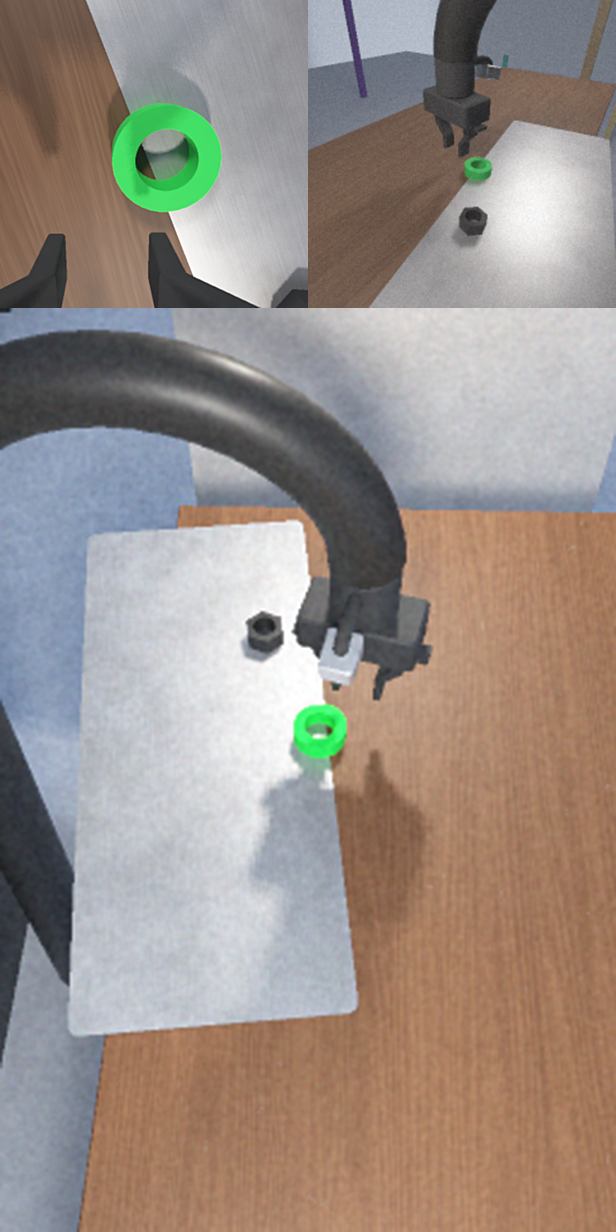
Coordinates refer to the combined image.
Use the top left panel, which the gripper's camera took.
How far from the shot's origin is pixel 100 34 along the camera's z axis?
16.2cm

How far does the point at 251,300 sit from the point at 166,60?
0.156 meters

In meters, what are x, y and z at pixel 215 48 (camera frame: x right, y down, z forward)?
(0.032, -0.055, 0.173)

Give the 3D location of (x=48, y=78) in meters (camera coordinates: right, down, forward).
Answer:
(-0.056, -0.040, 0.164)

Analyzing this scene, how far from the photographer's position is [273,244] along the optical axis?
0.666 ft

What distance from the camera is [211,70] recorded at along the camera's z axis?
175 millimetres

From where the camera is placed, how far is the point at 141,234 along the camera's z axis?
0.191 metres

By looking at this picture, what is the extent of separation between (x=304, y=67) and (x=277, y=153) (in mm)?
48

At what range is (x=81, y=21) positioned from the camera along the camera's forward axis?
0.527 feet

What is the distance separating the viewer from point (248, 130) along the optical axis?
0.607 ft

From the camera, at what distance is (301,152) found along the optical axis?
0.193 metres

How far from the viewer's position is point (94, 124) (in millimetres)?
173

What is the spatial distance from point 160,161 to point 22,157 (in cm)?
7.7

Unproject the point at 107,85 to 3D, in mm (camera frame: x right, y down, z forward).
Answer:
(-25, -37, 169)

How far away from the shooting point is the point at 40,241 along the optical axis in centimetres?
18.3

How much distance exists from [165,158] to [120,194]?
3.3cm
